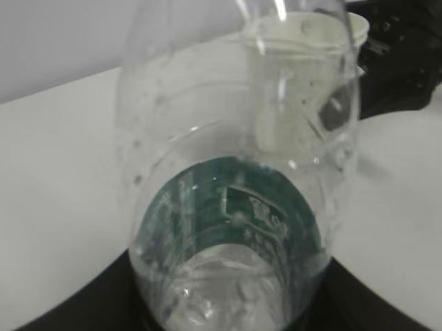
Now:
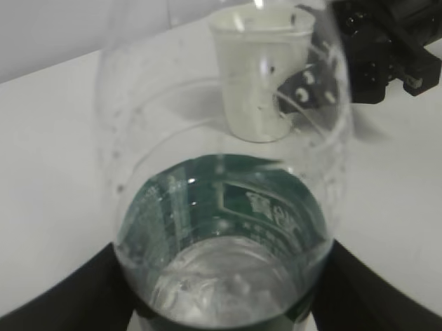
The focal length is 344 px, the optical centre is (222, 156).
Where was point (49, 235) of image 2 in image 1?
[56, 259]
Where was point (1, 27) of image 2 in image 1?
[5, 43]
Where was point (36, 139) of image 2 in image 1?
[40, 158]
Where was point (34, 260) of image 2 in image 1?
[42, 284]
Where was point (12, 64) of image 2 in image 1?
[14, 79]
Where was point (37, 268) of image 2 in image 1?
[45, 292]
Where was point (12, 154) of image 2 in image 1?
[16, 173]
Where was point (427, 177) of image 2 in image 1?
[414, 210]
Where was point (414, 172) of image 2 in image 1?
[402, 205]
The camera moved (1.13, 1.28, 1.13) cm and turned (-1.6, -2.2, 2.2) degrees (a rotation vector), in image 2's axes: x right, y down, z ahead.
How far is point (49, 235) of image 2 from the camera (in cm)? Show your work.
Match in image 1: (56, 259)
Lens distortion: small
Without the rotation = (56, 259) rotated by (1.6, 2.2, -2.2) degrees = (77, 253)
Shift in x = 77 − 49 = 28 px
Pixels from centre = 77 − 222 = -145 px
Depth = (focal length × move right − pixels from centre × move ahead) ÷ shift = (344 × 1.13 − (-145) × 1.13) ÷ 28 = (388.72 − (-163.85)) ÷ 28 = 552.57 ÷ 28 = 19.7 cm
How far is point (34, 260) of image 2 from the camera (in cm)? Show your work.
Match in image 1: (42, 284)
Lens distortion: small
Without the rotation = (42, 284) rotated by (1.6, 2.2, -2.2) degrees = (65, 277)
Shift in x = 65 − 34 = 31 px
Pixels from centre = 65 − 222 = -157 px
Depth = (focal length × move right − pixels from centre × move ahead) ÷ shift = (344 × 1.13 − (-157) × 1.13) ÷ 31 = (388.72 − (-177.41)) ÷ 31 = 566.13 ÷ 31 = 18.3 cm
